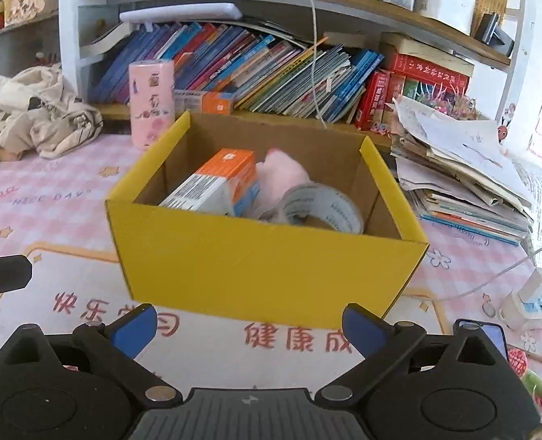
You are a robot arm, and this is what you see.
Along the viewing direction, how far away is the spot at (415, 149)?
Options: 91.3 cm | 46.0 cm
46.0 cm
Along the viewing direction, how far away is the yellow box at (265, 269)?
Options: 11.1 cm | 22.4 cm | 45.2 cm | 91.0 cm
22.4 cm
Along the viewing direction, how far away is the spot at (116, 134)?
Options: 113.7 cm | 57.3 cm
57.3 cm
